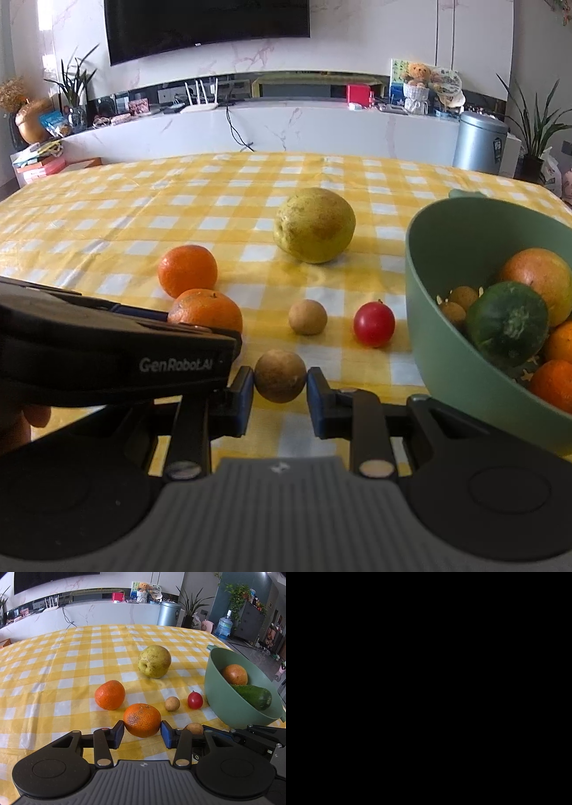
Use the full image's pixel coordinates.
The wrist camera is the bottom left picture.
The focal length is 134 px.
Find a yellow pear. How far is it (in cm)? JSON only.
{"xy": [154, 661], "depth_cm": 22.1}
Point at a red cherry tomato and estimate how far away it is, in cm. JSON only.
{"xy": [195, 700], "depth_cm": 21.2}
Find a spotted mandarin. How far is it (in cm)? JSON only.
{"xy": [142, 719], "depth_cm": 13.5}
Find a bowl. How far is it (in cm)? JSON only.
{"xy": [215, 686], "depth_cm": 18.6}
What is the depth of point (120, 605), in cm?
132.4
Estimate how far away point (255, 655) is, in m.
1.967
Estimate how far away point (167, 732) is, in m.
0.109
